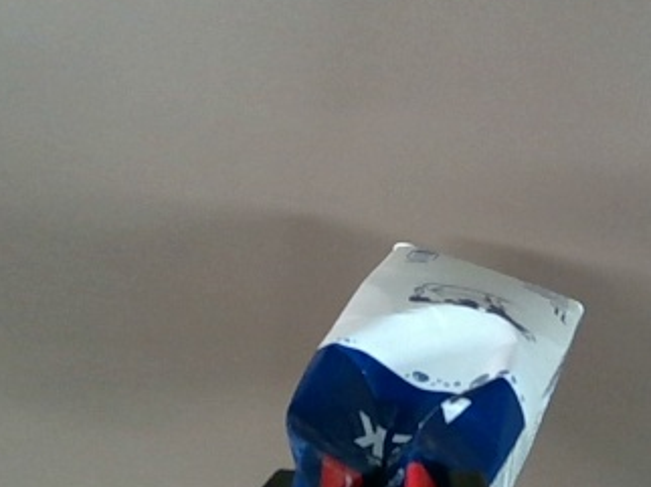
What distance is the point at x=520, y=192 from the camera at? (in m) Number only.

0.367

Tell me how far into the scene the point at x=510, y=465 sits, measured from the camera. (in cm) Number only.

17.6

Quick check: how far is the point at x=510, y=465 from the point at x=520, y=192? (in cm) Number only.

21.1

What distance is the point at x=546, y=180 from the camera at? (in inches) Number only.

14.3

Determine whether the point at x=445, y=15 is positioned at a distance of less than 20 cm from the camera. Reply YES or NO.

NO

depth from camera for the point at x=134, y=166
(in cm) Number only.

39.0

